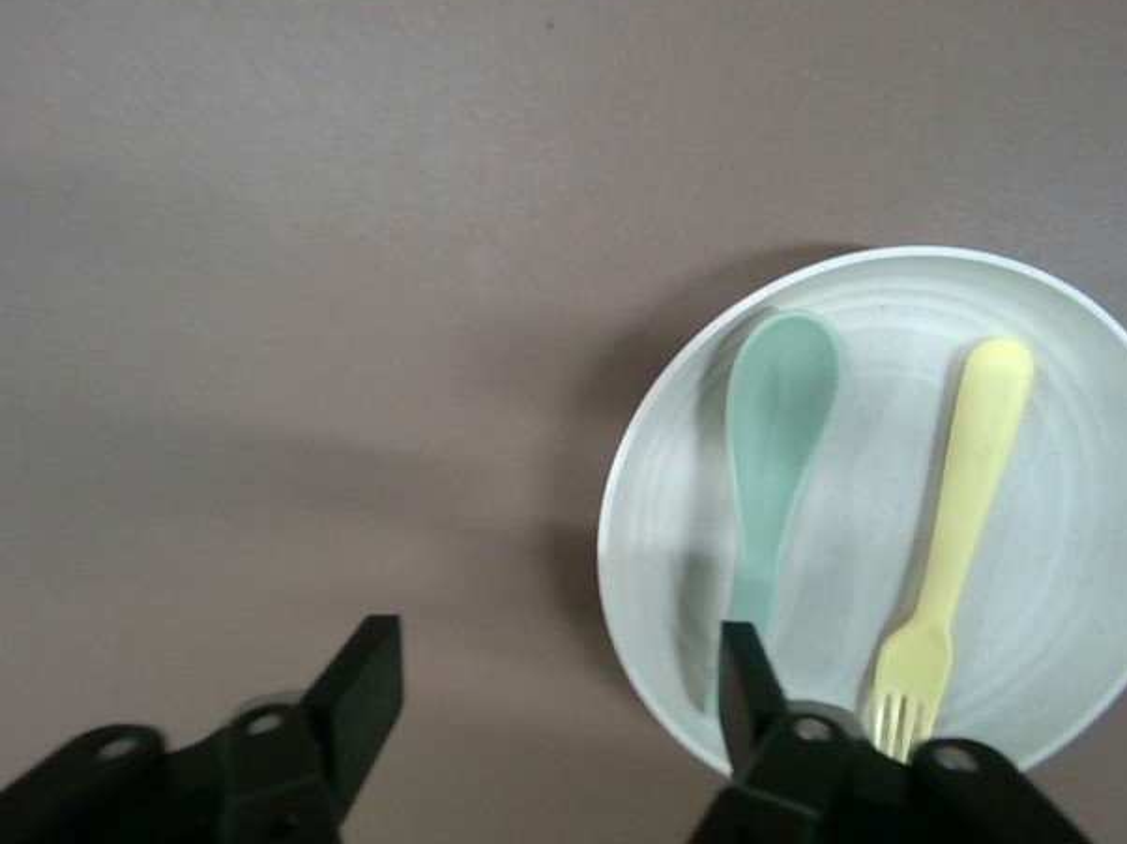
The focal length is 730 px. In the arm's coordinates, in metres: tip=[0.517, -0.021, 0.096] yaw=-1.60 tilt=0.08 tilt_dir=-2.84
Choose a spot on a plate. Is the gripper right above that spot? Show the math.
Plate: pixel (1075, 573)
Spot straight below the gripper: (569, 526)
Gap right in the picture ≈ 0.190 m
Gap up in the picture ≈ -0.022 m
Picture right, in the arm's axes = (cos(yaw), sin(yaw)) = (cos(-1.60), sin(-1.60)) = (-0.029, -1.000)
Picture up, in the arm's axes = (-sin(yaw), cos(yaw)) = (1.000, -0.029)
Move = gap right × picture right + gap up × picture up = 0.190 × (-0.029, -1.000) + (-0.022) × (1.000, -0.029) = (-0.028, -0.189) m
Target = tip + move = (0.517, -0.021) + (-0.028, -0.189) = (0.489, -0.210) m
Distance to move = √((-0.028)² + (-0.189)²) = 0.191 m
Lined up (within 0.02 m)? 0.191 ≥ 0.02, so no
